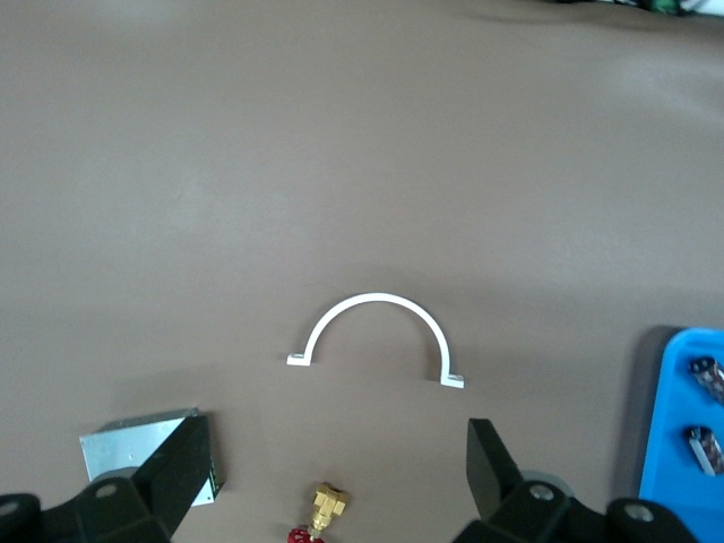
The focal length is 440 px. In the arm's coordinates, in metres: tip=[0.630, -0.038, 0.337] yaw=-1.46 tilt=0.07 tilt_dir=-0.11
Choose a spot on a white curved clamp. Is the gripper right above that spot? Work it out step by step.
White curved clamp: pixel (448, 379)
Spot straight below the gripper: (352, 325)
Gap right in the picture: about 0.106 m
Gap up in the picture: about -0.059 m
Picture right, in the arm's axes = (cos(yaw), sin(yaw)) = (cos(-1.46), sin(-1.46)) = (0.111, -0.994)
Picture up, in the arm's axes = (-sin(yaw), cos(yaw)) = (0.994, 0.111)
Move = gap right * picture right + gap up * picture up = 0.106 * (0.111, -0.994) + (-0.059) * (0.994, 0.111) = (-0.047, -0.112) m
New position = tip + move = (0.630, -0.038) + (-0.047, -0.112) = (0.583, -0.150) m
Length of the move = sqrt((-0.047)^2 + (-0.112)^2) = 0.121 m
Lined up (within 0.02 m)? 0.121 >= 0.02, so no
